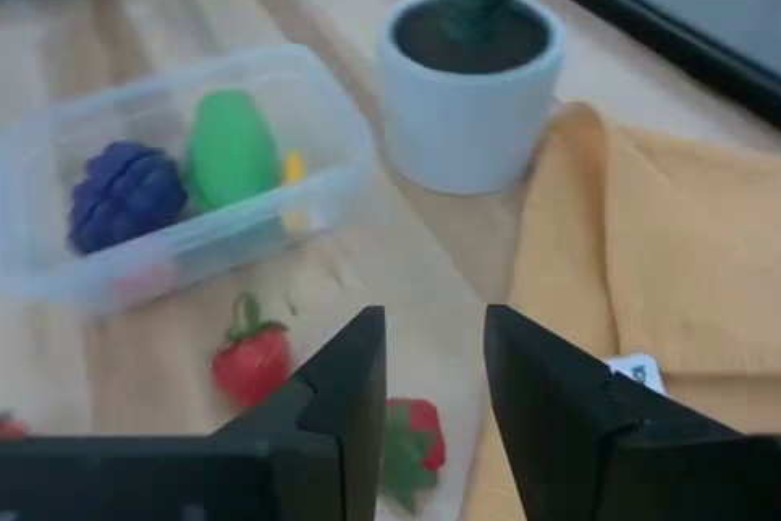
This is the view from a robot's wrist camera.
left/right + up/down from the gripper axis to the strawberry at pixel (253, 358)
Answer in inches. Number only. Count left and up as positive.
(+2.5, -2.5)

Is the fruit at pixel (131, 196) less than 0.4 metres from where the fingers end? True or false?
true

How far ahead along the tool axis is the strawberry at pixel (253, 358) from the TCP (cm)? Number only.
8.0

